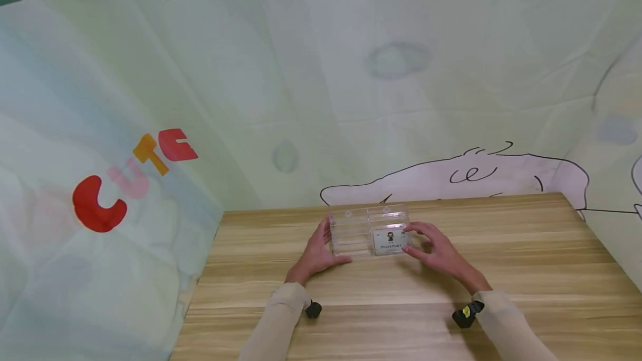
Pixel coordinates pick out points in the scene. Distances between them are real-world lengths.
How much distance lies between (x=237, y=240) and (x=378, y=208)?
1.307 feet

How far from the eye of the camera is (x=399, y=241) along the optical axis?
63.4 centimetres

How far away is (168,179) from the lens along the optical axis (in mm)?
594

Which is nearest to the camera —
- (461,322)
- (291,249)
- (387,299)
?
(461,322)

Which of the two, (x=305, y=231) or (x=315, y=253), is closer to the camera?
(x=315, y=253)

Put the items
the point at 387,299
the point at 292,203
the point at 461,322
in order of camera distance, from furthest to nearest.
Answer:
the point at 292,203 → the point at 387,299 → the point at 461,322

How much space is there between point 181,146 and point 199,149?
0.124 feet

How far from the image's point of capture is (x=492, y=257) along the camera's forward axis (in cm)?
60.3

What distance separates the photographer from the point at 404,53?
43.4cm

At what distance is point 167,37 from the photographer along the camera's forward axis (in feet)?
1.368

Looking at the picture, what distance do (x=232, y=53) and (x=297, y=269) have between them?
19.17 inches

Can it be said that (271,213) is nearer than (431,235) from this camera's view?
No

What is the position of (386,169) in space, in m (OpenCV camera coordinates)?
(0.167, -0.030, 0.643)

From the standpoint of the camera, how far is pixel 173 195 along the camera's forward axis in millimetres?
611

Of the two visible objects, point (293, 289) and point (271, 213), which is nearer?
point (293, 289)

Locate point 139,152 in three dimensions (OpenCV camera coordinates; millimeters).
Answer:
(-355, -60, 520)

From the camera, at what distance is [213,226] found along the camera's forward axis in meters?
0.755

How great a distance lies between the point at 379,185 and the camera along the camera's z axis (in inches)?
27.60

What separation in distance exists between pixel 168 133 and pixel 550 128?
826mm

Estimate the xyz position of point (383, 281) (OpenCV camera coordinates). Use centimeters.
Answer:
(14.8, 26.4, 60.6)

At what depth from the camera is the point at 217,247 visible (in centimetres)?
72.1

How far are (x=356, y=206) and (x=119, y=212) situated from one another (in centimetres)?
55.3

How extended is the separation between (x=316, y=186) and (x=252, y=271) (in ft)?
0.956
